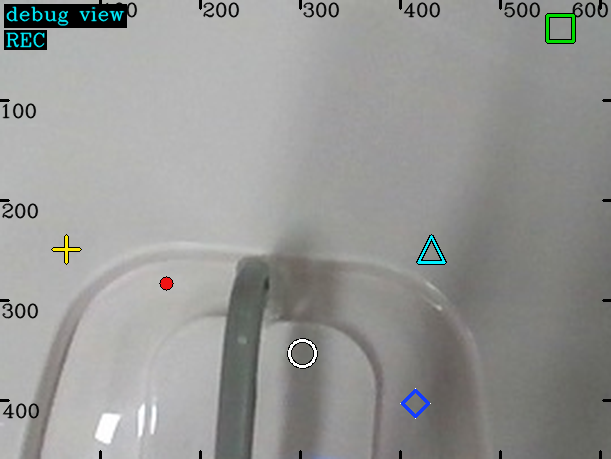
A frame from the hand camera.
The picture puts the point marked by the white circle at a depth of 193 mm.
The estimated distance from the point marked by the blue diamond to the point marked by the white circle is 27 mm.
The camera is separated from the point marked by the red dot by 197 mm.
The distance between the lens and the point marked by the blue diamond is 190 mm.
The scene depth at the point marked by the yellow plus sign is 197 mm.
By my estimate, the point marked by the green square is 200 mm from the camera.
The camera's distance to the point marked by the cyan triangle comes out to 194 mm.
